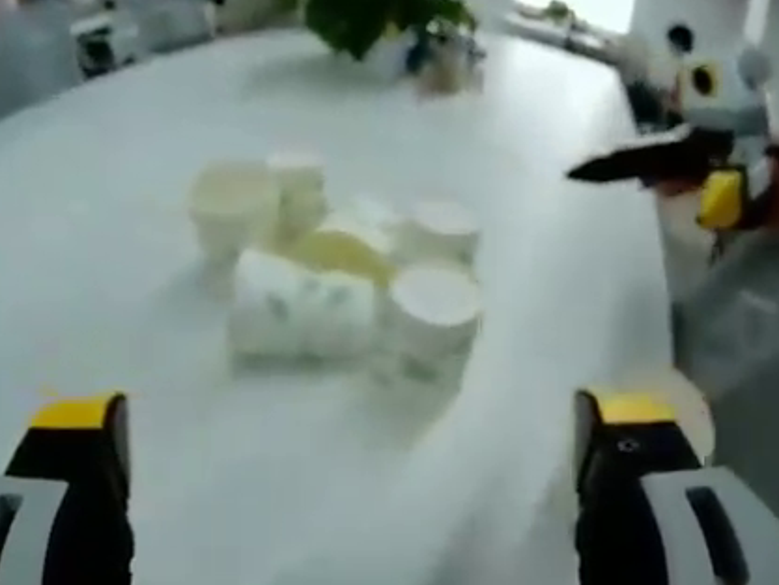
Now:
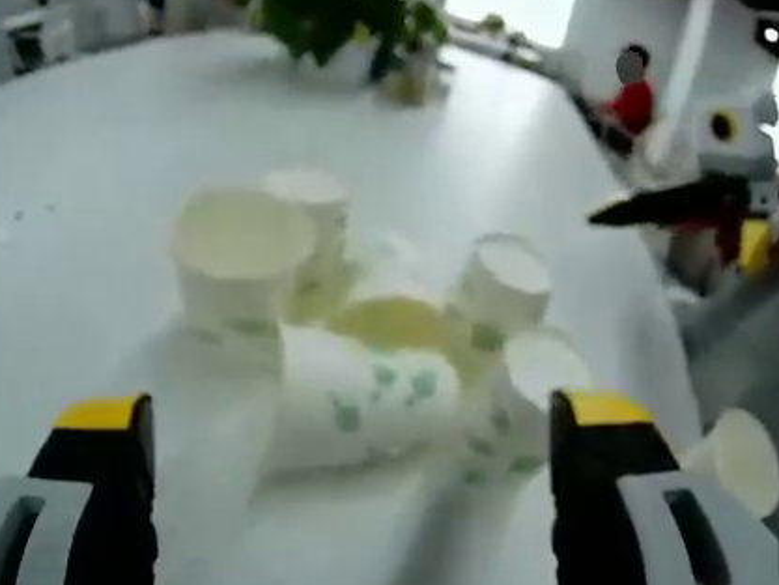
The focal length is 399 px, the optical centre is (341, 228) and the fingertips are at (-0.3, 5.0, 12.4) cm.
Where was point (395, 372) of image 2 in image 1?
[319, 284]
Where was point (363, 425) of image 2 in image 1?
[291, 316]
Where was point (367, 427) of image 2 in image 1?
[294, 317]
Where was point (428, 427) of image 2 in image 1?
[346, 329]
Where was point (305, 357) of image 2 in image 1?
[253, 270]
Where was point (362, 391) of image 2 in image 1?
[292, 293]
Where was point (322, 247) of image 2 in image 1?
[304, 203]
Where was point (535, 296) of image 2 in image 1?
[455, 236]
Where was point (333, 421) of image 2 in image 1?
[269, 311]
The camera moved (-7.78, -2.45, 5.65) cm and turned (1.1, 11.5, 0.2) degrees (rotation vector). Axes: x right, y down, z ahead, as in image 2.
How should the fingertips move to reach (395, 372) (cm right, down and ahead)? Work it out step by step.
Same point in image 1: (319, 284)
Lens distortion: small
Without the rotation = (319, 284) rotated by (-1.1, -11.5, -0.2) degrees = (237, 294)
Shift in x = 237 − 395 = -158 px
Pixels from centre = 237 − 341 = -104 px
Depth = (focal length × move right − pixels from centre × move ahead) ÷ shift = (399 × (-7.78) − (-104) × 5.65) ÷ (-158) = (-3104.22 − (-587.6)) ÷ (-158) = -2516.62 ÷ (-158) = 15.9 cm
Right of the camera ≈ 2.2 cm
Down from the camera ≈ 6.1 cm
From the fingertips = (right, down, depth) − fingertips = (2.2, 6.1, 15.9) − (-0.3, 5.0, 12.4) = (2.5, 1.1, 3.5) cm
Between the fingers? no
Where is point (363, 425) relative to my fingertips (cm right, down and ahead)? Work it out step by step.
Same point in image 1: (291, 316)
Lens distortion: large, but it has little effect on this depth
Without the rotation = (291, 316) rotated by (-1.1, -11.5, -0.2) degrees = (206, 329)
Shift in x = 206 − 363 = -157 px
Pixels from centre = 206 − 341 = -135 px
Depth = (focal length × move right − pixels from centre × move ahead) ÷ shift = (399 × (-7.78) − (-135) × 5.65) ÷ (-157) = (-3104.22 − (-762.75)) ÷ (-157) = -2341.47 ÷ (-157) = 14.9 cm
Right of the camera ≈ 0.9 cm
Down from the camera ≈ 8.1 cm
From the fingertips = (right, down, depth) − fingertips = (0.9, 8.1, 14.9) − (-0.3, 5.0, 12.4) = (1.2, 3.1, 2.5) cm
Between the fingers? no
